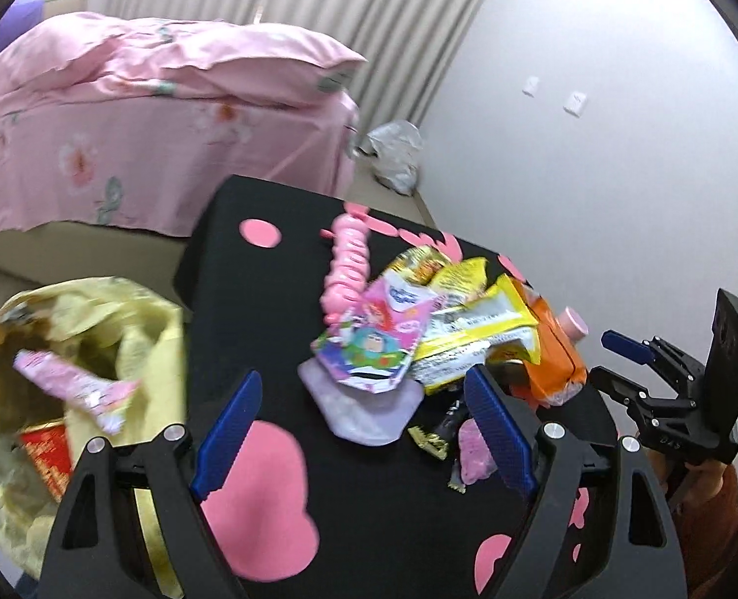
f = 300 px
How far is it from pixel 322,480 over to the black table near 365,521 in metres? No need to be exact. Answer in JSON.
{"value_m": 0.03}
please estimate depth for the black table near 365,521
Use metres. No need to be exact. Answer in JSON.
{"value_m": 0.14}
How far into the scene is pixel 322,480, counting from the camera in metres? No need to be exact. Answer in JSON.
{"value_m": 0.14}
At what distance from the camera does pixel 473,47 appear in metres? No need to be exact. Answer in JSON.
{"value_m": 1.32}
